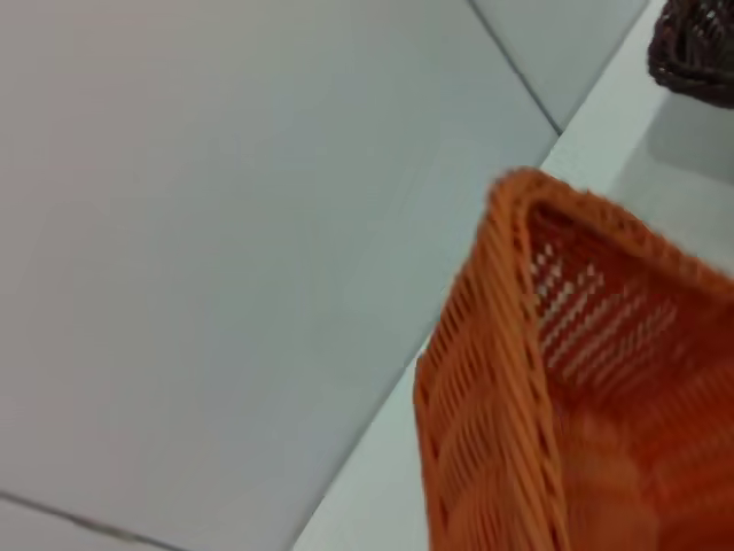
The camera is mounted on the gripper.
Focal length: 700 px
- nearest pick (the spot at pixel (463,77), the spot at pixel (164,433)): The spot at pixel (164,433).
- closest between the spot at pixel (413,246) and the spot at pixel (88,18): The spot at pixel (88,18).
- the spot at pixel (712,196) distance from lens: 459 mm.
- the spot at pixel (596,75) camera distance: 587 mm.
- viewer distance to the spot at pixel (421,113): 505 mm.
